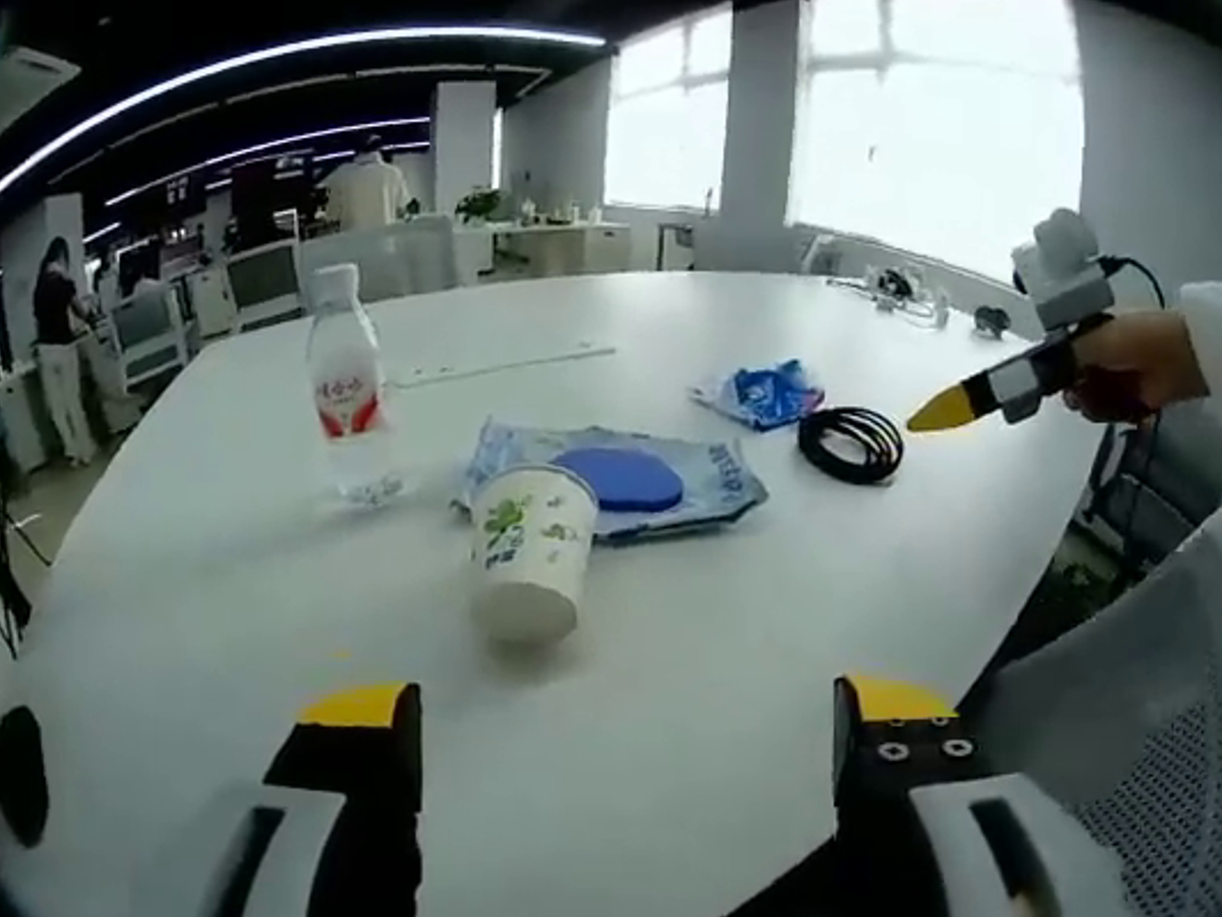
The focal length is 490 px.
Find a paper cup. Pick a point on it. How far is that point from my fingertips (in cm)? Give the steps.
Where the fingertips would meet: at (617, 659), depth ≈ 12.4 cm
Paper cup: at (531, 552), depth ≈ 22.2 cm
Forward = object depth - fingertip depth = 22.2 - 12.4 = 9.8 cm
Right of the fingertips ≈ -4.2 cm
Down from the fingertips ≈ -1.3 cm
Straight-line distance = √(forward² + right² + down²) = √(9.8² + (-4.2)² + (-1.3)²) = 10.7 cm
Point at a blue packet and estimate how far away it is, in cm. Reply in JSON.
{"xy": [763, 394], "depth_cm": 50.4}
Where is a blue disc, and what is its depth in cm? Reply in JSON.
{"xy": [621, 481], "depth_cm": 35.5}
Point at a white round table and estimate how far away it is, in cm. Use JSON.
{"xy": [635, 686], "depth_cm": 22.2}
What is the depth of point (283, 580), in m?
0.257
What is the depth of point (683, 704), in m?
0.213
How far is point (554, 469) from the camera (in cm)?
27.0
